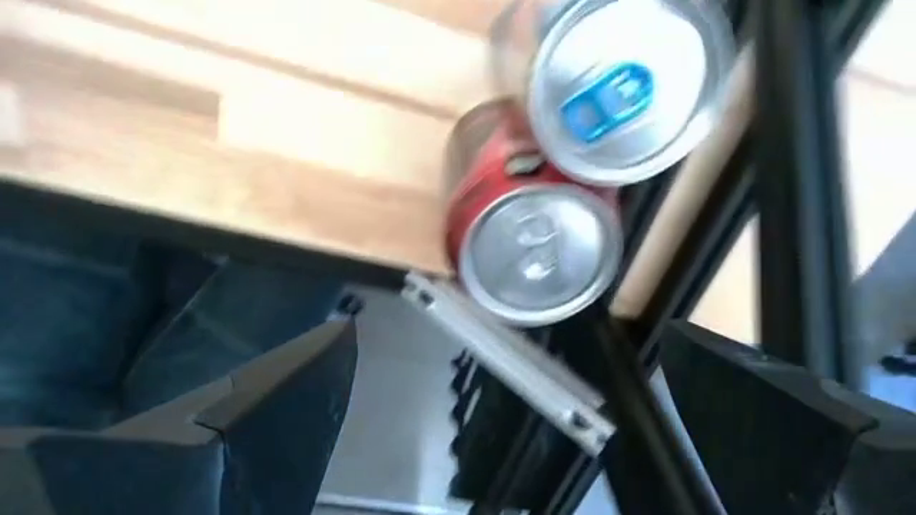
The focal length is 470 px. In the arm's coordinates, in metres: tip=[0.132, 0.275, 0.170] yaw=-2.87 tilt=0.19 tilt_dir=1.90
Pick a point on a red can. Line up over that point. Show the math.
Red can: at (533, 222)
Where the gripper would land: (494, 229)
Offset right in the picture ≈ 0.013 m
Offset up in the picture ≈ 0.002 m
Picture right, in the arm's axes = (cos(yaw), sin(yaw)) = (cos(-2.87), sin(-2.87)) = (-0.963, -0.268)
Picture up, in the arm's axes = (-sin(yaw), cos(yaw)) = (0.268, -0.963)
Move = offset right × picture right + offset up × picture up = 0.013 × (-0.963, -0.268) + 0.002 × (0.268, -0.963) = (-0.012, -0.005) m
New position = tip + move = (0.132, 0.275) + (-0.012, -0.005) = (0.120, 0.270) m
Length of the move = √((-0.012)² + (-0.005)²) = 0.013 m
Lined up already (within 0.02 m)? 0.013 < 0.02, so yes
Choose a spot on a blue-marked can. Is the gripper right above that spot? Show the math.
Blue-marked can: at (611, 66)
Where the gripper would land: (494, 229)
Offset right in the picture ≈ 0.027 m
Offset up in the picture ≈ 0.053 m
Picture right, in the arm's axes = (cos(yaw), sin(yaw)) = (cos(-2.87), sin(-2.87)) = (-0.963, -0.268)
Picture up, in the arm's axes = (-sin(yaw), cos(yaw)) = (0.268, -0.963)
Move = offset right × picture right + offset up × picture up = 0.027 × (-0.963, -0.268) + 0.053 × (0.268, -0.963) = (-0.012, -0.058) m
New position = tip + move = (0.132, 0.275) + (-0.012, -0.058) = (0.120, 0.217) m
Length of the move = √((-0.012)² + (-0.058)²) = 0.059 m
Lined up (within 0.02 m)? 0.059 ≥ 0.02, so no
